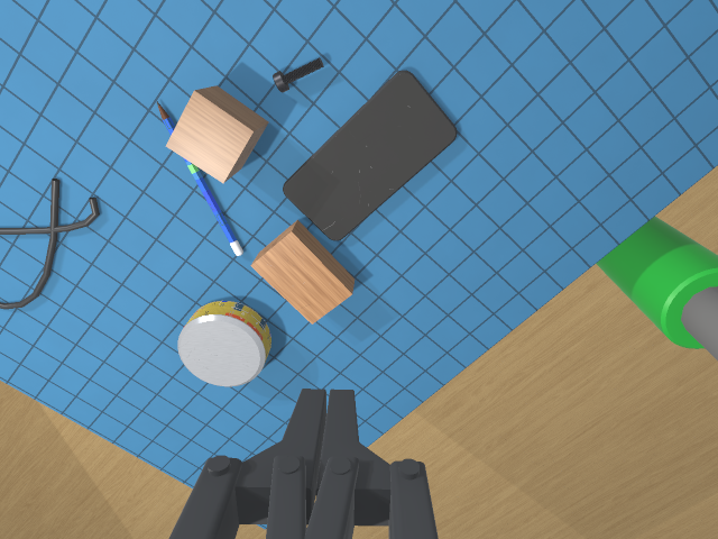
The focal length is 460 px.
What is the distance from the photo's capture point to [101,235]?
1.465ft

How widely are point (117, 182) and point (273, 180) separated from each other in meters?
0.139

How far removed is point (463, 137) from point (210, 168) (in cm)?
20.7

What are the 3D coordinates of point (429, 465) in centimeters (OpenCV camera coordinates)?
(25.2, 69.6, 163.0)

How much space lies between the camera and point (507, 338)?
4.543ft

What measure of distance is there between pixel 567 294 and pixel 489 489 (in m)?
0.821

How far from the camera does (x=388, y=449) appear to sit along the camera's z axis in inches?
63.27

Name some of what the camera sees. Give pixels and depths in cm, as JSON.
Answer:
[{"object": "bolt", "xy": [296, 74], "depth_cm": 36.5}, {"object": "pencil", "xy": [204, 190], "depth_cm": 41.4}, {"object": "can", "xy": [224, 344], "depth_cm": 45.0}, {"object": "phone", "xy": [370, 156], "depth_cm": 39.1}, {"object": "block", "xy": [304, 272], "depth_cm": 41.6}, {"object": "cube", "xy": [217, 133], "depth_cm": 35.0}]

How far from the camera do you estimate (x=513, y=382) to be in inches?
57.25

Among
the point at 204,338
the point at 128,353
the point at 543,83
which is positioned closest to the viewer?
the point at 543,83

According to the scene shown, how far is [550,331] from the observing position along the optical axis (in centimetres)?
136.6

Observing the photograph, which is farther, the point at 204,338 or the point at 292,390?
the point at 292,390

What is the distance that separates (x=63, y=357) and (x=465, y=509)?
1619 millimetres

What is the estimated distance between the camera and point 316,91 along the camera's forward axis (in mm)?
379

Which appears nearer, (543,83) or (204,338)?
(543,83)

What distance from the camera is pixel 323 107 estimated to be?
1.260ft

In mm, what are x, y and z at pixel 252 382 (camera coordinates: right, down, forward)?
(-115, 123, 512)

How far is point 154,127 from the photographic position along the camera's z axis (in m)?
0.400
